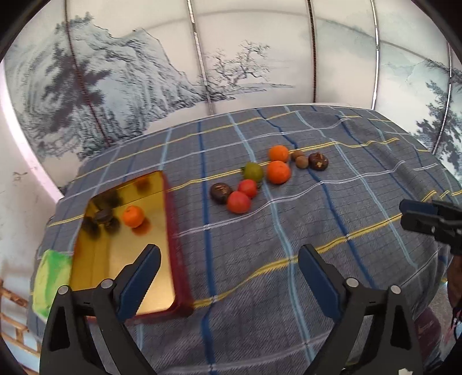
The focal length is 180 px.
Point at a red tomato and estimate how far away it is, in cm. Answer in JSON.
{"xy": [238, 203], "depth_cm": 25.4}
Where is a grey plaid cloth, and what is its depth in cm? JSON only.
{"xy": [257, 319], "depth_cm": 15.3}
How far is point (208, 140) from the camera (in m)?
0.452
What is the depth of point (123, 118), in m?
0.605
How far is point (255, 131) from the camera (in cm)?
45.0
